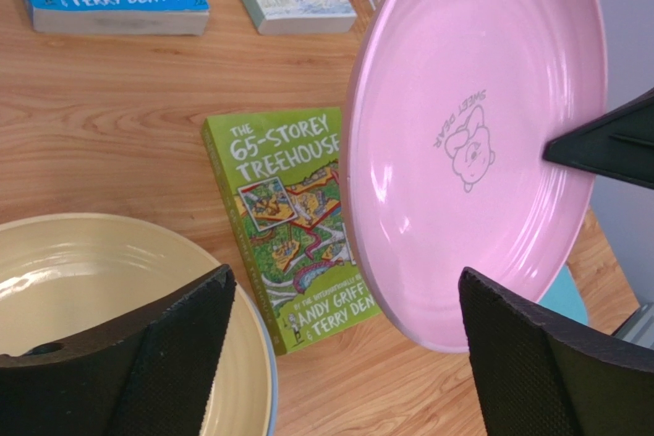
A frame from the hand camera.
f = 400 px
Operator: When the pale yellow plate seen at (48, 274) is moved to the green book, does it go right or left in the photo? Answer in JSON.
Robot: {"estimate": "right"}
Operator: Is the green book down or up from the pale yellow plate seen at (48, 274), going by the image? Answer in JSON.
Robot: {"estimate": "up"}
